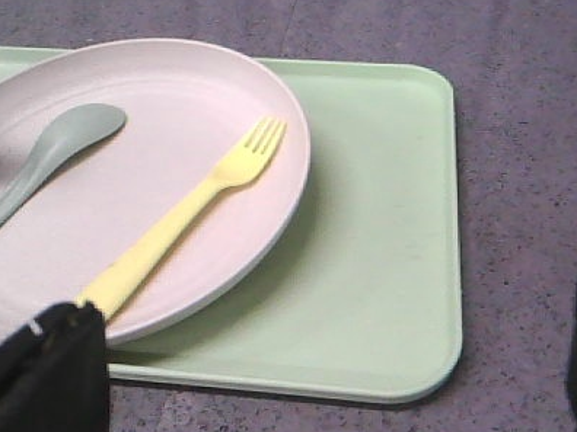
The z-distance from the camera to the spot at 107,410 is 5in.
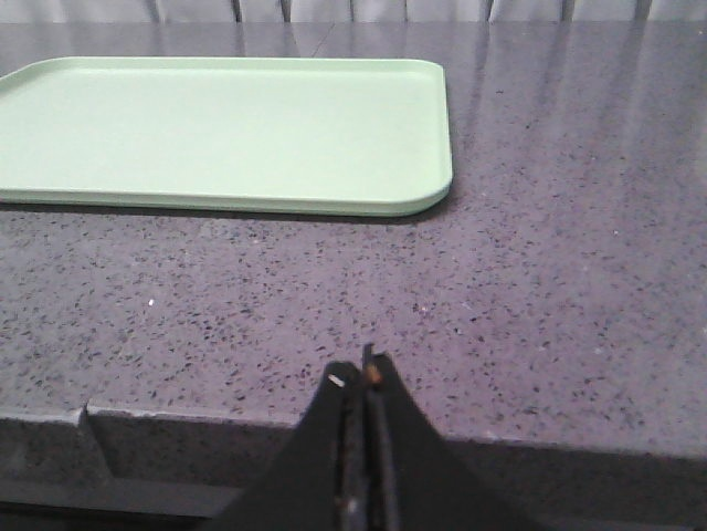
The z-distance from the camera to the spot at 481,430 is 7in.
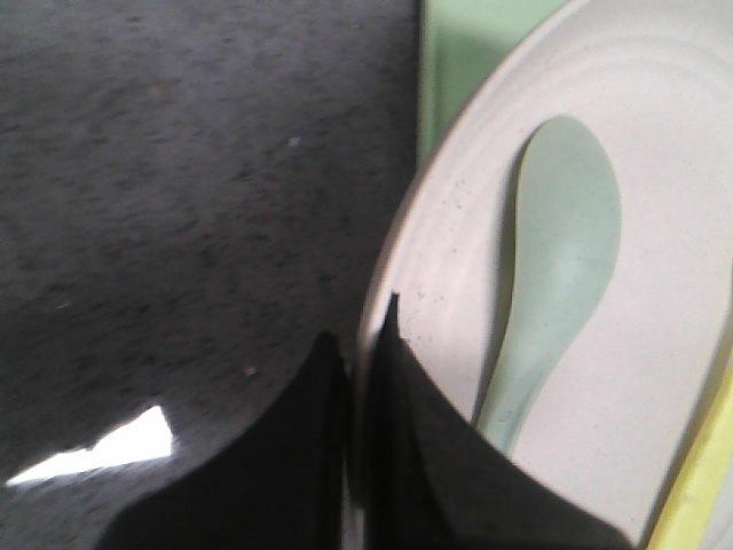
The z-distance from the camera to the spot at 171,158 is 8in.
